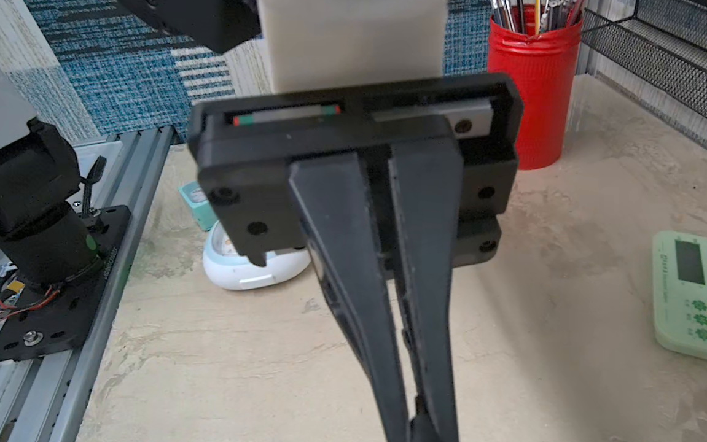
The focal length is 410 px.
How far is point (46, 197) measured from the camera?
1.414 ft

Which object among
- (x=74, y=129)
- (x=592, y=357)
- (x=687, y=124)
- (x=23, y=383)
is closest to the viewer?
(x=592, y=357)

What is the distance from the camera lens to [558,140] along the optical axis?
1.644 feet

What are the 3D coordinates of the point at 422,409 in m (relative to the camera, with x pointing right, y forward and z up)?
(0.018, 0.101, -0.045)

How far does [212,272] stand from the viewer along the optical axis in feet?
1.39

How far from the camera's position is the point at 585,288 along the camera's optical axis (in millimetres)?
351

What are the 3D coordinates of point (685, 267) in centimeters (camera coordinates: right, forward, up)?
(29.7, 31.9, -3.7)

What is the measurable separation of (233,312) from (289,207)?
299mm

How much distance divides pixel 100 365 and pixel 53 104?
482 mm

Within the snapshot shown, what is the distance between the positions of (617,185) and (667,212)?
0.223 ft

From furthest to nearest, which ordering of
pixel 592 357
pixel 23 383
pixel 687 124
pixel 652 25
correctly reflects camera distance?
1. pixel 652 25
2. pixel 687 124
3. pixel 23 383
4. pixel 592 357

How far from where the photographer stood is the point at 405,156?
0.13m

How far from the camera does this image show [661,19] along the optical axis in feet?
1.86

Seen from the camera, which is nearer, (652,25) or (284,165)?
(284,165)

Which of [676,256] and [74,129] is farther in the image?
[74,129]

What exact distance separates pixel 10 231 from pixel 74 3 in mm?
373

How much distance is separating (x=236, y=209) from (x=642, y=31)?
728 mm

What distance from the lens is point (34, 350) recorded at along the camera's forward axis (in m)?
0.41

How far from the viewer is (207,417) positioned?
0.33 metres

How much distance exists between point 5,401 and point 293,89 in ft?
1.30

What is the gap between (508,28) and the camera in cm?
44.5

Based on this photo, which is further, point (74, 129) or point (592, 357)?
point (74, 129)

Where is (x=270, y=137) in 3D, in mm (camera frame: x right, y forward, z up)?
(-22, 131, 22)
